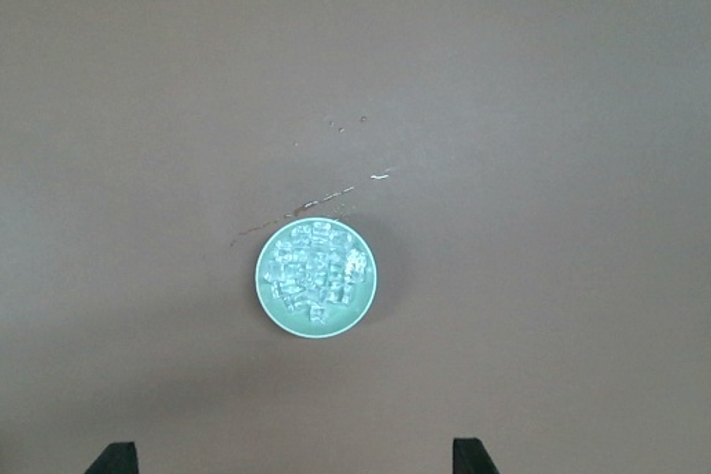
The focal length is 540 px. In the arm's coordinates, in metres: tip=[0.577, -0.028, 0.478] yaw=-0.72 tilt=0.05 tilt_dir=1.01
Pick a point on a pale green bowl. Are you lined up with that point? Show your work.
Pale green bowl: at (342, 316)
Spot straight below the gripper: (321, 282)
Gap right in the image: about 0.023 m
Gap up in the image: about -0.038 m
Image right, in the arm's axes = (cos(yaw), sin(yaw)) = (cos(-0.72), sin(-0.72)) = (0.752, -0.659)
Image up, in the arm's axes = (-sin(yaw), cos(yaw)) = (0.659, 0.752)
Move = gap right * image right + gap up * image up = 0.023 * (0.752, -0.659) + (-0.038) * (0.659, 0.752) = (-0.008, -0.044) m
Target = tip + move = (0.577, -0.028) + (-0.008, -0.044) = (0.569, -0.072) m
Length of the move = sqrt((-0.008)^2 + (-0.044)^2) = 0.045 m
Lined up (within 0.02 m)? 0.045 >= 0.02, so no
